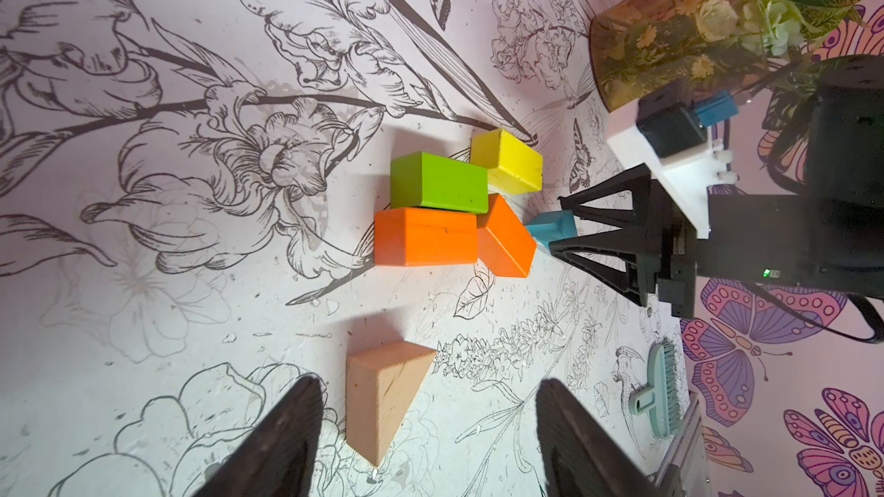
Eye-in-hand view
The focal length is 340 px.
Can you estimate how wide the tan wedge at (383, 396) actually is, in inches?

1.4 in

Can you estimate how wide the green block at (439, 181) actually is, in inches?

1.2 in

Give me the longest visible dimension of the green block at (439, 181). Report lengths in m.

0.065 m

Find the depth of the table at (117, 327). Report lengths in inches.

4.9 in

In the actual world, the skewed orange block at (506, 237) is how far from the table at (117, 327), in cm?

20.6 cm

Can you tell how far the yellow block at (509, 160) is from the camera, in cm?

25.8 cm

